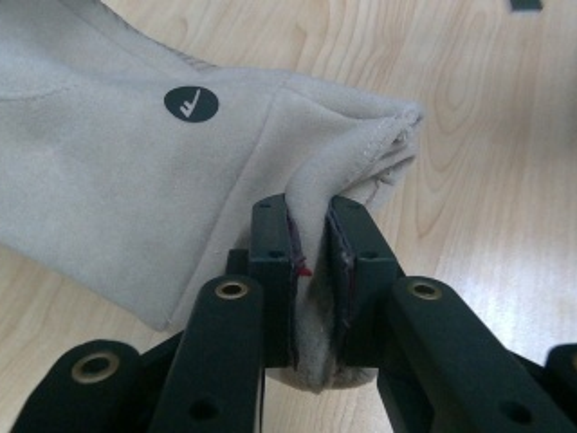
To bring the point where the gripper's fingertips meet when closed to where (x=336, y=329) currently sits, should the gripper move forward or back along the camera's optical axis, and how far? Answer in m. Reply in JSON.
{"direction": "back", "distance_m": 0.027}

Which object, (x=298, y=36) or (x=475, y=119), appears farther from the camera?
(x=298, y=36)

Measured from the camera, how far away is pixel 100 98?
0.397 feet

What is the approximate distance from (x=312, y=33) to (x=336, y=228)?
257mm

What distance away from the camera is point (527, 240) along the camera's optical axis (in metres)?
0.21

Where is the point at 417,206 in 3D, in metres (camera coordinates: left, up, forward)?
(-0.074, 0.006, 0.229)

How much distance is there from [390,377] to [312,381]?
0.058 ft

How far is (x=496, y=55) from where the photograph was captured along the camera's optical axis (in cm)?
28.0

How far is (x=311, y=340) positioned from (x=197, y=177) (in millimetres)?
55

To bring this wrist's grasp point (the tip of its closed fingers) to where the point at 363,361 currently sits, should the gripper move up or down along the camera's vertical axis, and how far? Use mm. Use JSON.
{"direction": "down", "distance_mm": 23}

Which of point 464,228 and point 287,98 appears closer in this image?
point 287,98

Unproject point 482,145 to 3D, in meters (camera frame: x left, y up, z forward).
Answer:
(-0.119, 0.044, 0.246)

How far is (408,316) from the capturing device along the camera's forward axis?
0.215 ft

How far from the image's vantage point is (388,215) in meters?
0.23

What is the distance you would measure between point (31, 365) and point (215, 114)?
17.3 cm

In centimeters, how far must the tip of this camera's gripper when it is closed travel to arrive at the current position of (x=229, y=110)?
4.9

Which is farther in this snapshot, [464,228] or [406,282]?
[464,228]

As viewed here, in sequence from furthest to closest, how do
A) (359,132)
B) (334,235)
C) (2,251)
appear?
(2,251)
(359,132)
(334,235)

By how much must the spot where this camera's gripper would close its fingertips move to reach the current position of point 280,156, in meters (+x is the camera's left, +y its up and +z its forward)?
(0.007, 0.024, 0.003)

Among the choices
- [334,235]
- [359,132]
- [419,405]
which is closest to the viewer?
[419,405]

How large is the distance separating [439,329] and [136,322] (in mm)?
181

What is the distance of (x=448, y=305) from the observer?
0.07m

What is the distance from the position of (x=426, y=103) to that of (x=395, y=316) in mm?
226

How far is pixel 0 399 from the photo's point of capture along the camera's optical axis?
18.9cm

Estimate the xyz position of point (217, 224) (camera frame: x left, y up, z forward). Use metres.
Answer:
(0.019, -0.002, 0.104)

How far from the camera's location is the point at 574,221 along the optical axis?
219 millimetres

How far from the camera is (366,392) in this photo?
184 millimetres
